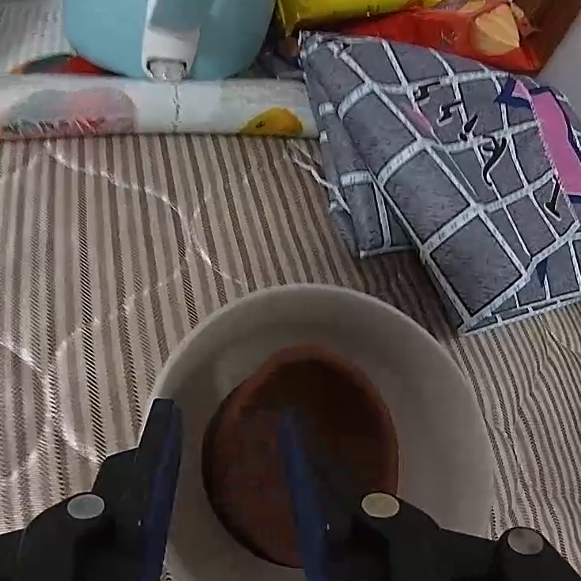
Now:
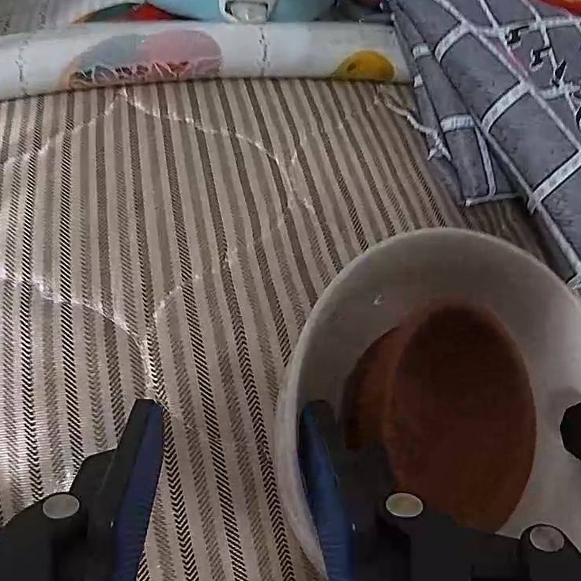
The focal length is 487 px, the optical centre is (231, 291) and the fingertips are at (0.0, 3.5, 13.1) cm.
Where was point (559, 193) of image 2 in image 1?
[447, 246]
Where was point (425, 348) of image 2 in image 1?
[286, 397]
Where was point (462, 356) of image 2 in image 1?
[323, 406]
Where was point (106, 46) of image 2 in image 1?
[32, 101]
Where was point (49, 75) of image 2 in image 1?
out of view
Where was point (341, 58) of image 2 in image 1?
[250, 116]
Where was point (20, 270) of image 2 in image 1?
out of view
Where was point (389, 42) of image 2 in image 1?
[300, 99]
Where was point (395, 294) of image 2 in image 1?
[259, 342]
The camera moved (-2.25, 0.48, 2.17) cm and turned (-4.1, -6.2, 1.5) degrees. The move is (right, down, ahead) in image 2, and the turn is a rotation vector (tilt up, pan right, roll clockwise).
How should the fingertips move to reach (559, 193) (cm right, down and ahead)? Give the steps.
In image 1: (447, 246)
Lens distortion: too large to triangulate
Depth ≈ 18.0 cm
Right of the camera ≈ 14.8 cm
Down from the camera ≈ -4.4 cm
Offset = (right, down, depth) − fingertips = (14.8, -4.4, 18.0) − (0.0, 3.5, 13.1) = (14.8, -7.9, 4.9) cm
Is that point where the fingertips would close? no
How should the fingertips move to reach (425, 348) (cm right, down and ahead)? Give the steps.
In image 1: (286, 397)
Lens distortion: too large to triangulate
Depth ≈ 13.0 cm
Right of the camera ≈ 5.5 cm
Down from the camera ≈ 1.6 cm
Offset = (right, down, depth) − fingertips = (5.5, 1.6, 13.0) − (0.0, 3.5, 13.1) = (5.5, -1.9, -0.1) cm
Is that point where the fingertips would close? no
